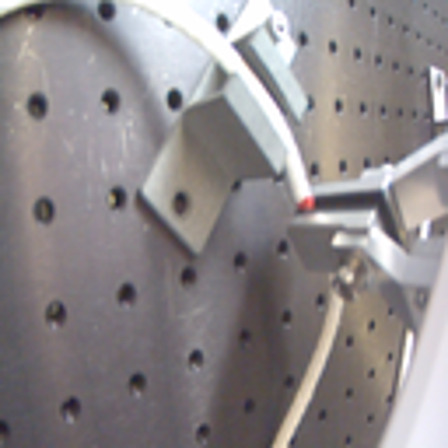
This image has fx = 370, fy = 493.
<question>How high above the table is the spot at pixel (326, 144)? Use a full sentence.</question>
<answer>Relative to the table, the height of the spot at pixel (326, 144) is 0.0 inches.</answer>
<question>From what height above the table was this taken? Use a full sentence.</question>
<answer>The camera is 4.6 inches above the table.</answer>
